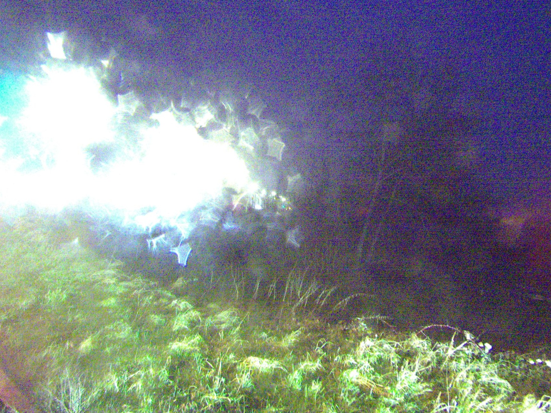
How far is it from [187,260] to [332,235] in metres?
10.5

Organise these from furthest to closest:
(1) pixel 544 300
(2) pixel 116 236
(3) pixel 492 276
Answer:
1. (3) pixel 492 276
2. (1) pixel 544 300
3. (2) pixel 116 236

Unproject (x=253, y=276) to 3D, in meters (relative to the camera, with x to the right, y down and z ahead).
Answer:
(-1.57, 4.71, 23.76)

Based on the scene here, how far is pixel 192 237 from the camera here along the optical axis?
98.8 feet

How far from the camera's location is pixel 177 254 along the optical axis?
2213 centimetres

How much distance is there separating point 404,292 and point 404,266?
19.7ft

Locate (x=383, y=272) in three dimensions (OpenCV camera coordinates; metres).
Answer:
(8.16, 4.82, 25.39)

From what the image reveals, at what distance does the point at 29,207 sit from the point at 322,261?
59.3ft

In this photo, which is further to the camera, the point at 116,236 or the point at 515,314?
the point at 515,314

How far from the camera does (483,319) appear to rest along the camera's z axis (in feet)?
66.8

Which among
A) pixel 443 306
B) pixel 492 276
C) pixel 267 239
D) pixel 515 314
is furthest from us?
pixel 492 276

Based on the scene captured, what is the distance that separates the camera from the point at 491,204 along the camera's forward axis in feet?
97.7

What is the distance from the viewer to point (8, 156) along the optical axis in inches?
613

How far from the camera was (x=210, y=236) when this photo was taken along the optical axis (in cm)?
3120

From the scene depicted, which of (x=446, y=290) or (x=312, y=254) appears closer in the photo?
(x=312, y=254)

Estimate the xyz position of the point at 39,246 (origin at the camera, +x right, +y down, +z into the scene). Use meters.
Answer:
(-4.85, 0.79, 7.05)

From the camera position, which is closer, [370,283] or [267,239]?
[370,283]

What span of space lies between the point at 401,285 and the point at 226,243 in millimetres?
14730

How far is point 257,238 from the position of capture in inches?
1279

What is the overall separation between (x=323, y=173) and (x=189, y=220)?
49.8 metres

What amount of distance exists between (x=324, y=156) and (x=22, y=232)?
71298 millimetres

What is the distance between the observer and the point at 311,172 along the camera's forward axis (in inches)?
2993

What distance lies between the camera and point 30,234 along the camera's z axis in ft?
25.9
